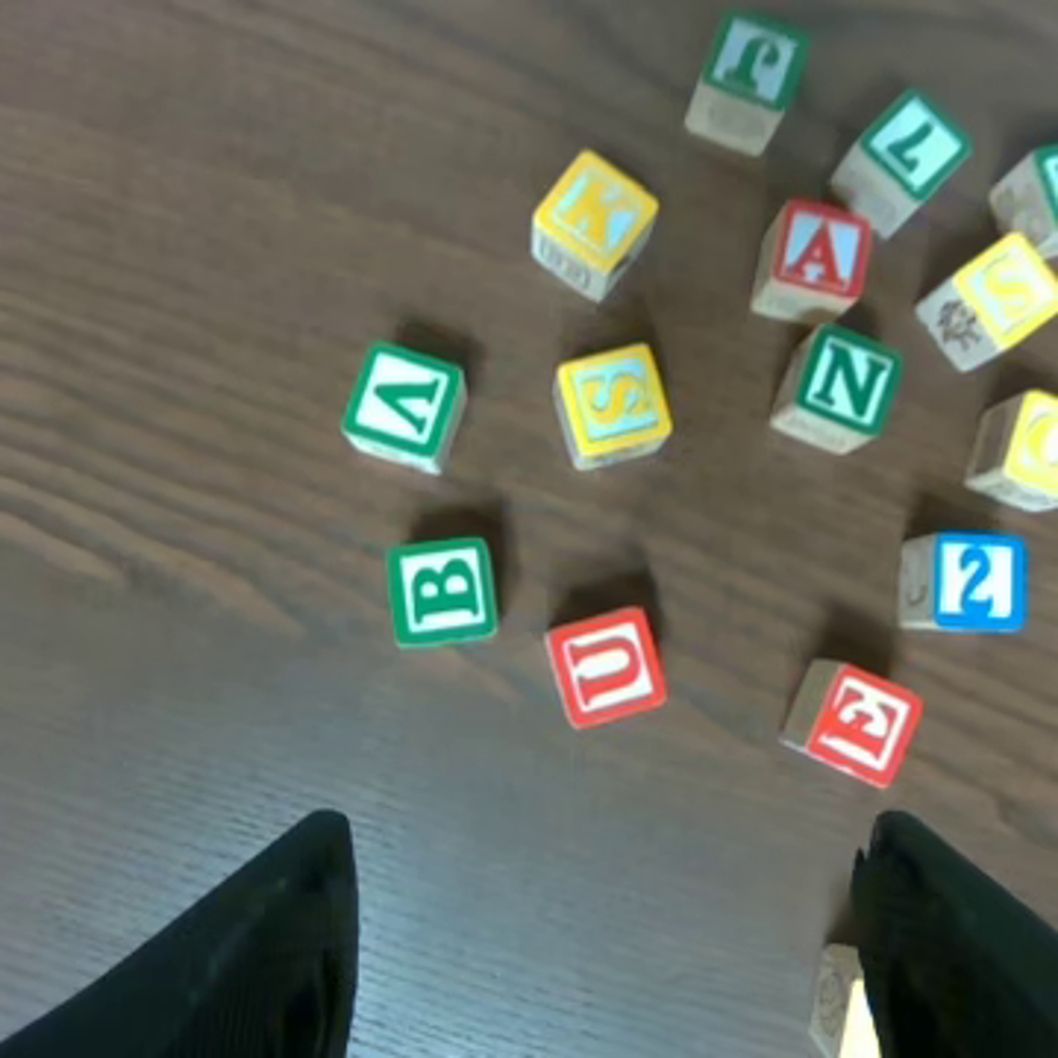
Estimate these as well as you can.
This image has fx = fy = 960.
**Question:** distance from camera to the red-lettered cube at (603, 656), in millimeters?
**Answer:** That's 288 mm.

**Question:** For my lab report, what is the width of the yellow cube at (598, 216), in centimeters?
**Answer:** Around 3.2 cm, I'd say.

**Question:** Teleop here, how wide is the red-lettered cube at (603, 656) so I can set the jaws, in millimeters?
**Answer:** 32 mm or so.

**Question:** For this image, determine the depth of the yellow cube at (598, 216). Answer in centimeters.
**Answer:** About 30.2 cm.

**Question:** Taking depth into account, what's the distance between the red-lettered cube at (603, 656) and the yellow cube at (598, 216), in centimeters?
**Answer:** I get 13.8 cm.

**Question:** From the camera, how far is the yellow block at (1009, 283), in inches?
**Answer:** 12.2 in.

